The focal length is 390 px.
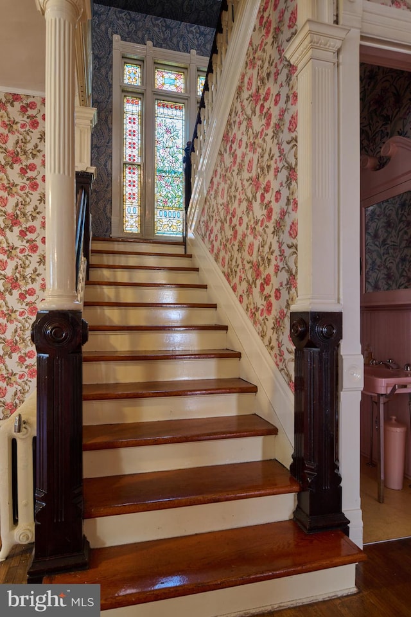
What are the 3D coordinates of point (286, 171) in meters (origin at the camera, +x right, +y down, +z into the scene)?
(0.40, -0.68, 1.96)

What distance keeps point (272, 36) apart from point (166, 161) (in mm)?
3117

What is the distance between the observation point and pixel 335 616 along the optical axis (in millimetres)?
1424

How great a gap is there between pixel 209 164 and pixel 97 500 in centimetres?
272

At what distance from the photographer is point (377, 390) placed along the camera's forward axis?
7.68 feet

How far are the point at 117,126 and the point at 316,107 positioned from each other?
3827 millimetres

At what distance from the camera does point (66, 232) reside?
1.51 meters

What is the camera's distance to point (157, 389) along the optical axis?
83.4 inches

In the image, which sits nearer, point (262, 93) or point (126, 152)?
point (262, 93)

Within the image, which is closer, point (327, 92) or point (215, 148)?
point (327, 92)

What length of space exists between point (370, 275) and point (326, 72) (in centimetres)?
165

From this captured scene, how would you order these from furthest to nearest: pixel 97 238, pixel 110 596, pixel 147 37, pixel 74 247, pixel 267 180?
pixel 147 37 > pixel 97 238 > pixel 267 180 > pixel 74 247 > pixel 110 596

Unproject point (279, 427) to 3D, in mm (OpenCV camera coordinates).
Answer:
(375, 598, 1978)

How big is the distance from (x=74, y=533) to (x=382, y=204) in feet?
9.04

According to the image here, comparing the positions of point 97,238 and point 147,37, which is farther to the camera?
point 147,37

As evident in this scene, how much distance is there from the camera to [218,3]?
488cm

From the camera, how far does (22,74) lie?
9.16ft

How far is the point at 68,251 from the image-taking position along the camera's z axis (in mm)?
1516

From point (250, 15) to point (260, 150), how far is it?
949 mm

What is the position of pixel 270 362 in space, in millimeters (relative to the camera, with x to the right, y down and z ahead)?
(352, 293, 2137)

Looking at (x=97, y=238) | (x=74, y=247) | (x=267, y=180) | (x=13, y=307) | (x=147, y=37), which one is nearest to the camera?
(x=74, y=247)

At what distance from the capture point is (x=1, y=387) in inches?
115

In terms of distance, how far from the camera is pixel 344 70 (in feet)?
5.69
